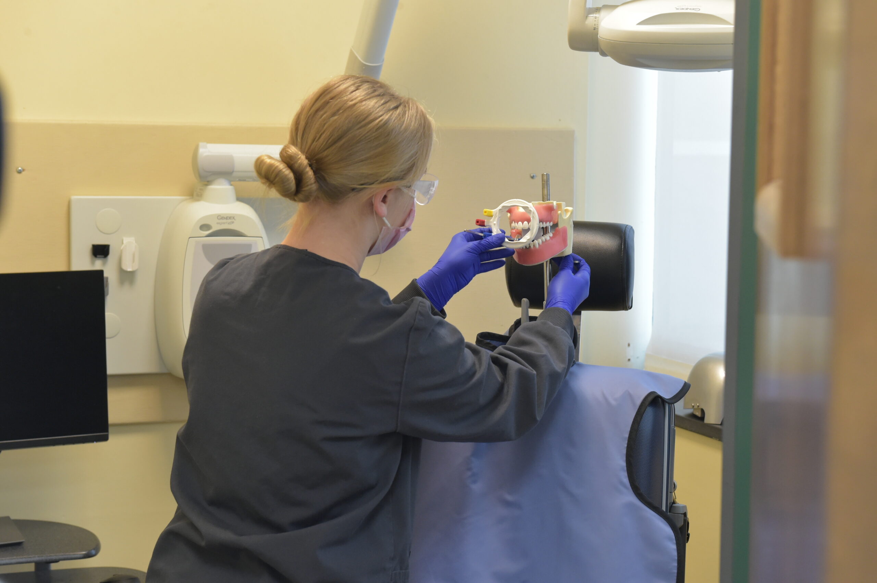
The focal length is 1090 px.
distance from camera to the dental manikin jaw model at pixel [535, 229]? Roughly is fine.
188 cm.
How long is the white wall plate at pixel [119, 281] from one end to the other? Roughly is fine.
40 cm.
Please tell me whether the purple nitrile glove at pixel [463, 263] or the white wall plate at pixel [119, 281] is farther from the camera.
The white wall plate.
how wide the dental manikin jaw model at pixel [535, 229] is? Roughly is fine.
11 cm.
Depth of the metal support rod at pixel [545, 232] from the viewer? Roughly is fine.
192 cm.
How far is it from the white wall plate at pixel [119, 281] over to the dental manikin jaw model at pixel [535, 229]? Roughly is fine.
108 cm.
